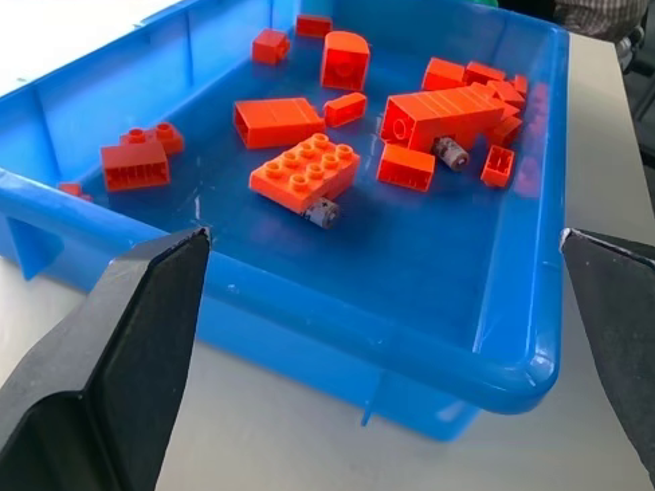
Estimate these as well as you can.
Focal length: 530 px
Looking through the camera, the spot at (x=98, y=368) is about 0.063 m away.
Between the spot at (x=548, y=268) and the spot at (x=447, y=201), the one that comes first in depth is the spot at (x=548, y=268).
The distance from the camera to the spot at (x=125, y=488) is 0.070 m.
